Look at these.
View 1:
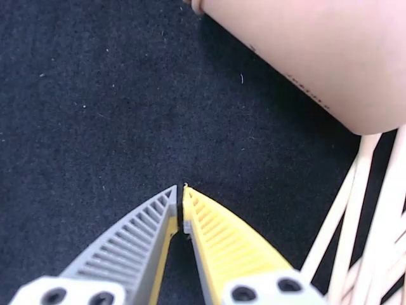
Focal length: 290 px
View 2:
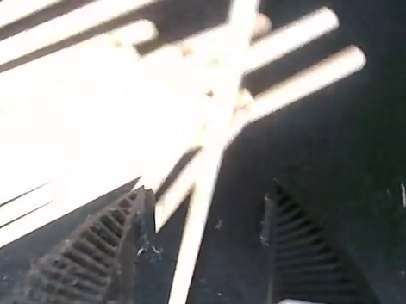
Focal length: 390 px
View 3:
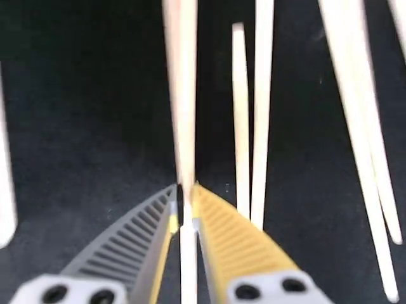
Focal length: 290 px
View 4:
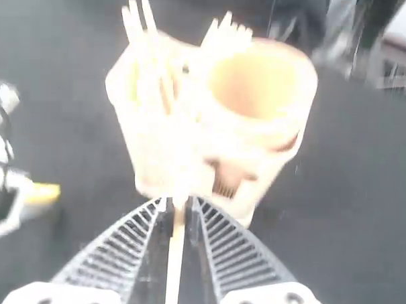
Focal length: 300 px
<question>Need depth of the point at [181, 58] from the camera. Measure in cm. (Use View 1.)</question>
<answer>16.8 centimetres</answer>
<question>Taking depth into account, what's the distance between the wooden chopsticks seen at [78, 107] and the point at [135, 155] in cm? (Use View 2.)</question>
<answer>2.3 centimetres</answer>
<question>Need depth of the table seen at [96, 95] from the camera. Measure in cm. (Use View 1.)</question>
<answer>16.7 centimetres</answer>
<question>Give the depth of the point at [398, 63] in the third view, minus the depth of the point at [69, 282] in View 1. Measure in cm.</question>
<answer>3.6 centimetres</answer>
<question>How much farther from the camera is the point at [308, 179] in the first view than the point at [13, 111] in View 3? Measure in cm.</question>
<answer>3.1 centimetres</answer>
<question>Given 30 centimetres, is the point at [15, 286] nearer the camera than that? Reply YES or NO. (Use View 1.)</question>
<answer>YES</answer>
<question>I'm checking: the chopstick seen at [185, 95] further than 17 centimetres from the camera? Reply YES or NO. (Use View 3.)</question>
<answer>NO</answer>
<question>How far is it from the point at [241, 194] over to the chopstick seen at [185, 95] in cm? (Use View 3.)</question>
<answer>5.6 centimetres</answer>
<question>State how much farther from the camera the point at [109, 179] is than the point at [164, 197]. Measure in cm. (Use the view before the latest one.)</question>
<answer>2.1 centimetres</answer>
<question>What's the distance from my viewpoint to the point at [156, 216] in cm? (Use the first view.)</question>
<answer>11.3 centimetres</answer>
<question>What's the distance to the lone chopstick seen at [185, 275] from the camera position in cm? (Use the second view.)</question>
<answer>14.5 centimetres</answer>
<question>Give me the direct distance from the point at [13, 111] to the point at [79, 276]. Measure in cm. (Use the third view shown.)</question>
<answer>8.3 centimetres</answer>
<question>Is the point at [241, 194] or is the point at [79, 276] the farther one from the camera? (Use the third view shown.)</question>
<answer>The point at [241, 194]</answer>
